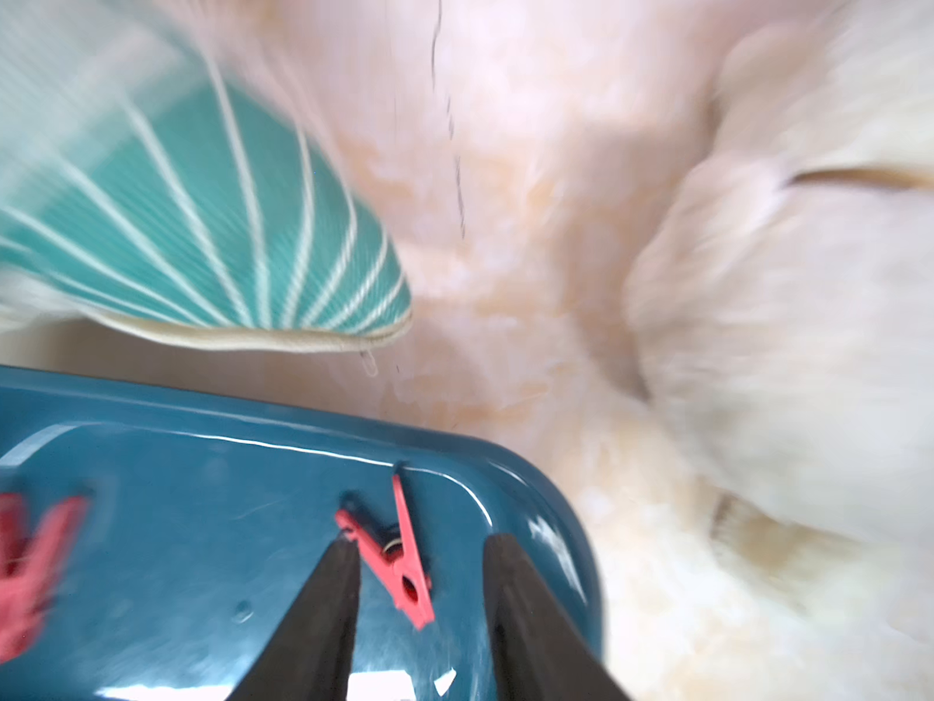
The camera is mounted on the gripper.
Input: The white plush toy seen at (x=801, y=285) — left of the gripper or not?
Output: No
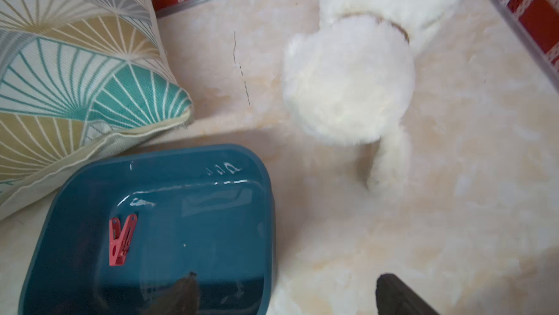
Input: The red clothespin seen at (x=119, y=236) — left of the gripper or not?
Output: Yes
